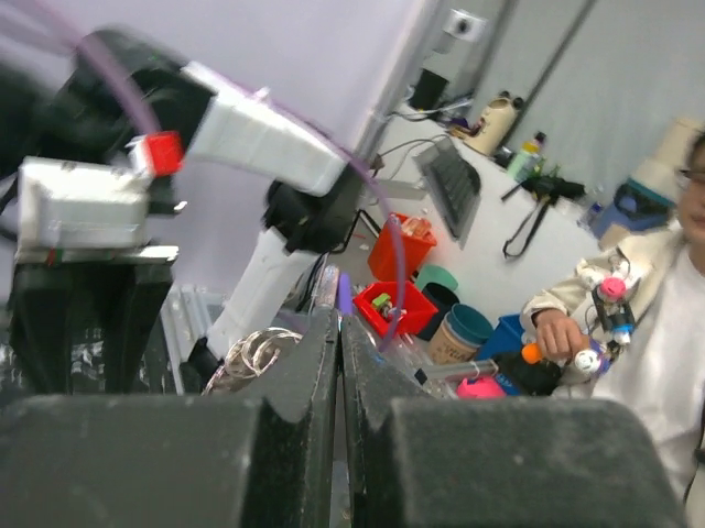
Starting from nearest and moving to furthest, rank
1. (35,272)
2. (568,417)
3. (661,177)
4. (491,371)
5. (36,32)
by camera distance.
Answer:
(568,417) → (35,272) → (36,32) → (491,371) → (661,177)

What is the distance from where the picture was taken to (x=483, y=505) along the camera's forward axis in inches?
1.15

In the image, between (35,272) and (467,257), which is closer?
(35,272)

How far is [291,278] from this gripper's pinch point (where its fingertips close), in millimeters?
396

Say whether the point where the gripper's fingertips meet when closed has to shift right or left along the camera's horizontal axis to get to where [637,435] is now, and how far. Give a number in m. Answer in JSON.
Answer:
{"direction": "right", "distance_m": 0.024}

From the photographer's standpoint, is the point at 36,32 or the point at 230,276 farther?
the point at 230,276

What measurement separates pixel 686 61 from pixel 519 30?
105.6 centimetres

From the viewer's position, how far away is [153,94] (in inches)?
10.86

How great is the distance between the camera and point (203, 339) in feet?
1.996

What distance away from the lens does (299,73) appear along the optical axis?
0.692 metres

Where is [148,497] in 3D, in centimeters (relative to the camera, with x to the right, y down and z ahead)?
(-1.3, 1.6, 2.9)

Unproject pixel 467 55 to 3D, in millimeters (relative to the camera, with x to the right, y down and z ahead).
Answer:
(895, -1542, 3110)

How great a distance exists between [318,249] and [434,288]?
2117mm

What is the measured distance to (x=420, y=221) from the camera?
2849 mm

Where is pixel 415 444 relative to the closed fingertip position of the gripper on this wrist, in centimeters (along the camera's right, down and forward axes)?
(0.7, -0.5, -11.8)

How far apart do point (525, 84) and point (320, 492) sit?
321.0 cm

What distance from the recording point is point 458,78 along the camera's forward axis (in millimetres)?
3187

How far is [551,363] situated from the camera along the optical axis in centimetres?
102.9

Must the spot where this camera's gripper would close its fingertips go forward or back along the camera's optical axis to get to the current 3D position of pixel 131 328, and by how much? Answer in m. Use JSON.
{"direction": "forward", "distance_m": 0.109}

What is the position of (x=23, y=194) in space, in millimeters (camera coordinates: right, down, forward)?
(-144, -33, 191)

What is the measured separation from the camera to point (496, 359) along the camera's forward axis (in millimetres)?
1076

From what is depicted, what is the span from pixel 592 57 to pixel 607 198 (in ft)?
2.784

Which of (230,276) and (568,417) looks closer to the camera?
(568,417)

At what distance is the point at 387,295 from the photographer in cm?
106.5

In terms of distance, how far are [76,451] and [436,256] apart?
2.958m

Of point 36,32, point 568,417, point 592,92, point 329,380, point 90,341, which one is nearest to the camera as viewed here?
point 568,417

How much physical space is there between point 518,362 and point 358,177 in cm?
78.3
